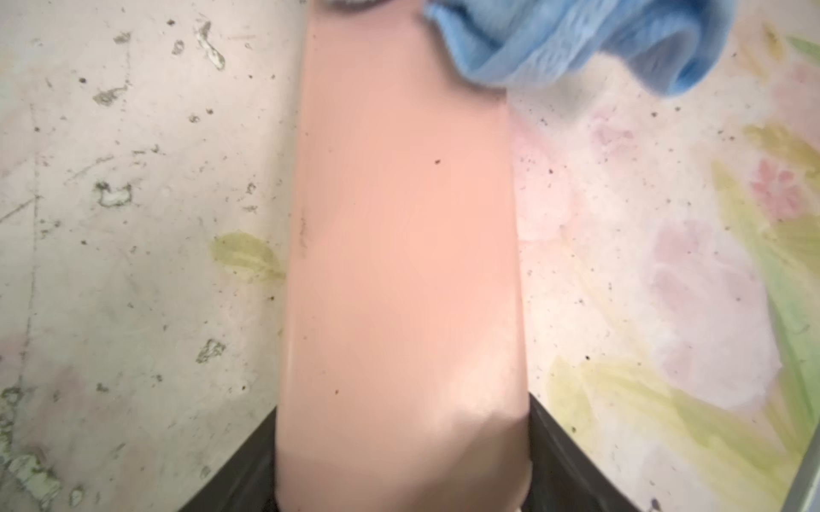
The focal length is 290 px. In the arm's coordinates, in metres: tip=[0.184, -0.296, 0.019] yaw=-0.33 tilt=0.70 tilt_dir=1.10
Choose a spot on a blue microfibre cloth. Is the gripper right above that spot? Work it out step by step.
Blue microfibre cloth: at (576, 39)
Spot straight below the gripper: (405, 412)
Offset right in the picture ≈ 0.043 m
Offset up in the picture ≈ 0.098 m
Picture right, in the arm's axes = (cos(yaw), sin(yaw)) = (cos(-0.33), sin(-0.33)) = (0.946, -0.324)
Picture up, in the arm's axes = (-sin(yaw), cos(yaw)) = (0.324, 0.946)
Move = offset right * picture right + offset up * picture up = 0.043 * (0.946, -0.324) + 0.098 * (0.324, 0.946) = (0.072, 0.079) m
New position = tip + move = (0.184, -0.296) + (0.072, 0.079) = (0.256, -0.217) m
Distance to move = sqrt(0.072^2 + 0.079^2) = 0.107 m
Lined up (within 0.02 m)? 0.107 >= 0.02, so no
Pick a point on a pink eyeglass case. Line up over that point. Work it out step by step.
Pink eyeglass case: at (399, 243)
Spot straight below the gripper: (405, 412)
Offset right in the picture ≈ -0.004 m
Offset up in the picture ≈ 0.049 m
Picture right, in the arm's axes = (cos(yaw), sin(yaw)) = (cos(-0.33), sin(-0.33)) = (0.946, -0.324)
Picture up, in the arm's axes = (-sin(yaw), cos(yaw)) = (0.324, 0.946)
Move = offset right * picture right + offset up * picture up = -0.004 * (0.946, -0.324) + 0.049 * (0.324, 0.946) = (0.012, 0.048) m
New position = tip + move = (0.184, -0.296) + (0.012, 0.048) = (0.196, -0.248) m
Distance to move = sqrt(0.012^2 + 0.048^2) = 0.049 m
Lined up before the move (within 0.02 m)? 0.049 >= 0.02, so no
